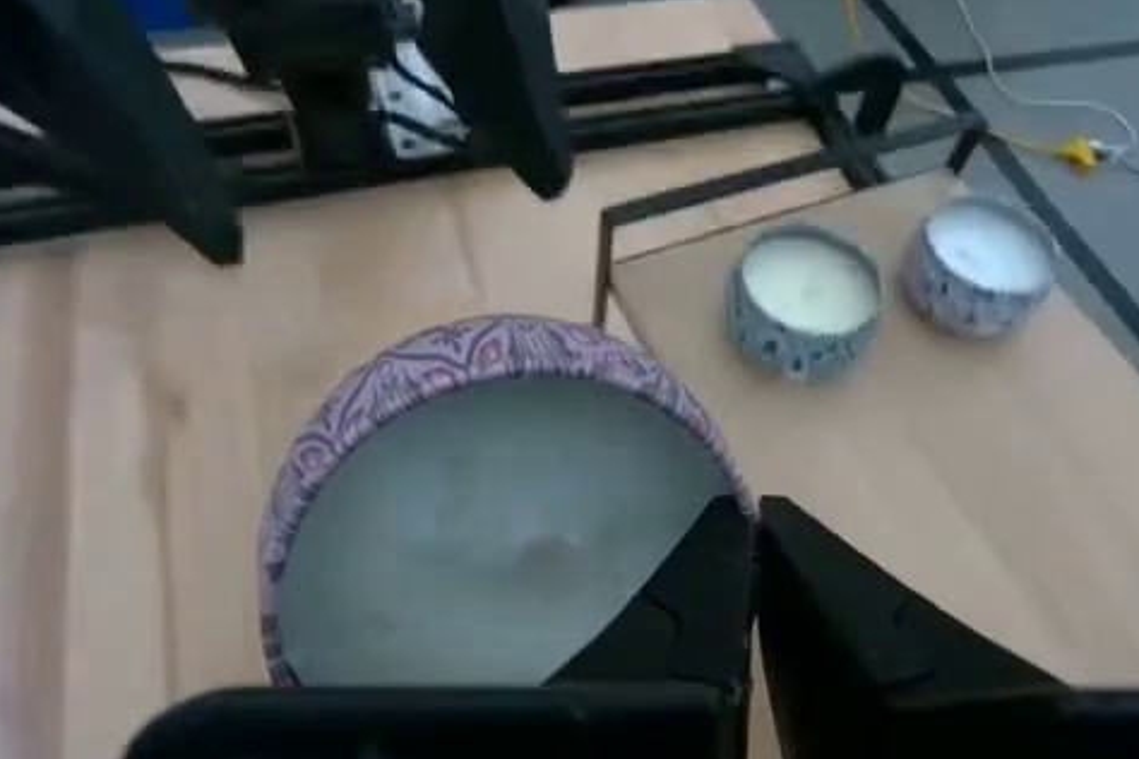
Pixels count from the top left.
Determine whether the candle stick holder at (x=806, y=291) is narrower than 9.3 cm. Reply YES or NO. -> YES.
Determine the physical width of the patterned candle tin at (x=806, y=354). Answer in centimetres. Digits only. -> 6.1
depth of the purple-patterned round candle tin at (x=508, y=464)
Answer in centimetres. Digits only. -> 11.1
